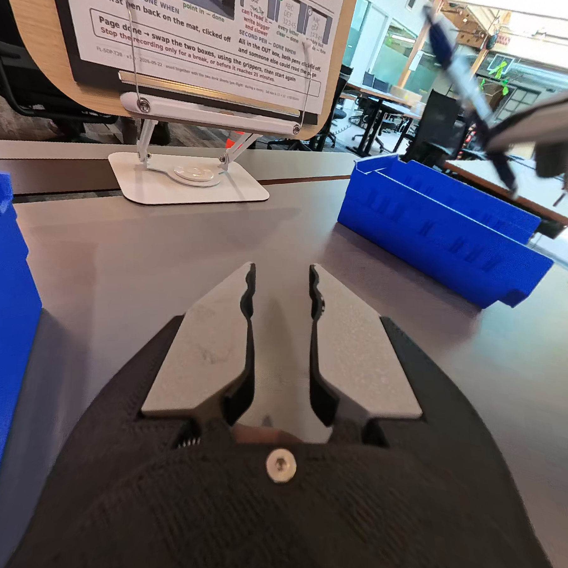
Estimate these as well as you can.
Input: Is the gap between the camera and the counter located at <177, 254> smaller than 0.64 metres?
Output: yes
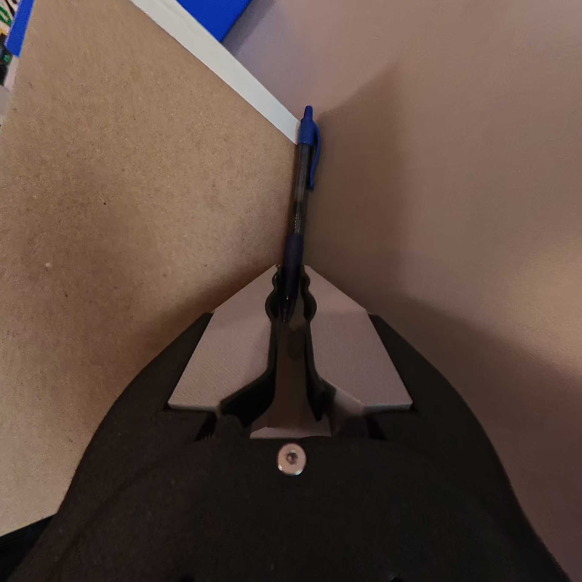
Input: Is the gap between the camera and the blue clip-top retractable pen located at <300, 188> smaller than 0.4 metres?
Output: yes
